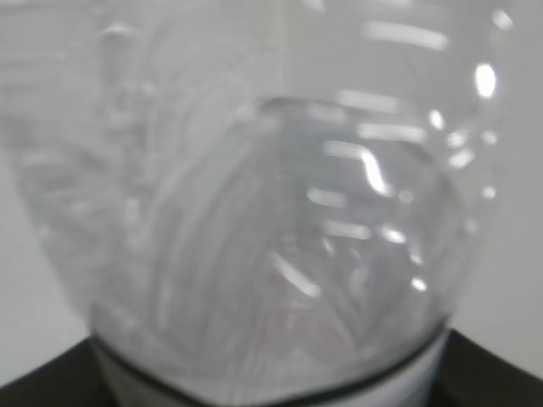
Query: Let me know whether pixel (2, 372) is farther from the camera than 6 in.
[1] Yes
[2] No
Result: 1
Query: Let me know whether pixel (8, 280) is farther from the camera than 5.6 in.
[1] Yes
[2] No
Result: 1
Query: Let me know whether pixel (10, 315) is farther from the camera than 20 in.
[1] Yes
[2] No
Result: 2
